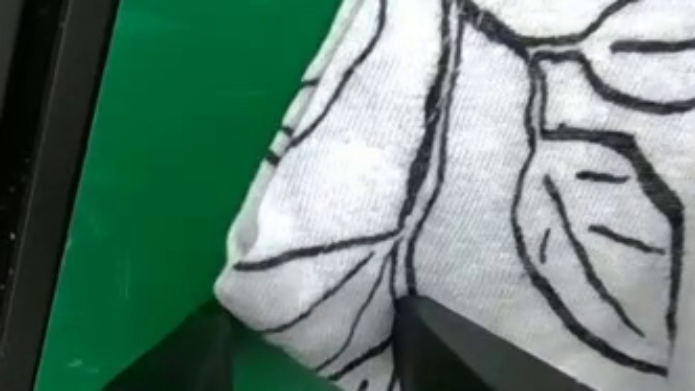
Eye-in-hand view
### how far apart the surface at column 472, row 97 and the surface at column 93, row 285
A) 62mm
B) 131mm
A)

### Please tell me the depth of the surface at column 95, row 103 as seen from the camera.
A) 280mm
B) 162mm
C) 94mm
C)

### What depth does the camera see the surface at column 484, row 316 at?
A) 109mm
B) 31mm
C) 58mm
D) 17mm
A)

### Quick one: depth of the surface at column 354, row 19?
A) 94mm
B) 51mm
A)

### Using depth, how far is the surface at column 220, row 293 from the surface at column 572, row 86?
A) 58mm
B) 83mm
A)

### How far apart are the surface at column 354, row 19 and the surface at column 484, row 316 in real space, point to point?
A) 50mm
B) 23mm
A)

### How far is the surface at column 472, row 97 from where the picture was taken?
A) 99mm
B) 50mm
A)

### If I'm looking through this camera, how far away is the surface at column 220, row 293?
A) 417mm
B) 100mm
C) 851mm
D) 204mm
B)

